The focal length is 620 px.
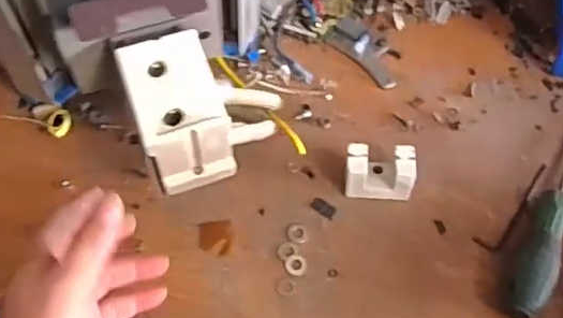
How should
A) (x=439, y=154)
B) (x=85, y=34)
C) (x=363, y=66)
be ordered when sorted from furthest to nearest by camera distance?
(x=363, y=66) > (x=439, y=154) > (x=85, y=34)

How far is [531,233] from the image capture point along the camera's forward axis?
0.471 meters

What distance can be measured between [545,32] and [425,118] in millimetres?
166

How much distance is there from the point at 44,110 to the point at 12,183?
0.072 meters

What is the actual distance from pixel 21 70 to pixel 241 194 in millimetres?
200

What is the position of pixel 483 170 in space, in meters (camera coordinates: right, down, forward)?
(0.170, 0.009, 0.518)

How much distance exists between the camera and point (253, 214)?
1.639ft

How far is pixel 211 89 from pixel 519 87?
0.310m

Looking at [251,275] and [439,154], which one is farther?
[439,154]

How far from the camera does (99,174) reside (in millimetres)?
516

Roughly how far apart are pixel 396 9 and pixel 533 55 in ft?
0.457

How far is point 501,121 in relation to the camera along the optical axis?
546mm

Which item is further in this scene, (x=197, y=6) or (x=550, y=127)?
(x=550, y=127)

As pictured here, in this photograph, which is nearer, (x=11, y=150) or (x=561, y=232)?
(x=561, y=232)

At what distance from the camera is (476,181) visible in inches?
20.19

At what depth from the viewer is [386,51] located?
0.589 metres

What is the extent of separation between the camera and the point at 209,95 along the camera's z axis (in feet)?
1.318

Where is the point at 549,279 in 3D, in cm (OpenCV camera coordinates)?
(18.9, 8.5, 43.4)

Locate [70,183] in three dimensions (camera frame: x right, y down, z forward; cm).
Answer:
(-17.3, 2.0, 50.9)

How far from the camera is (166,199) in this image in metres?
0.505

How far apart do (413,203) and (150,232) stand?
0.693ft

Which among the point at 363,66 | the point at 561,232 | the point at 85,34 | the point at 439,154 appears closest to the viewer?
the point at 85,34

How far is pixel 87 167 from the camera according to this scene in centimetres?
51.9
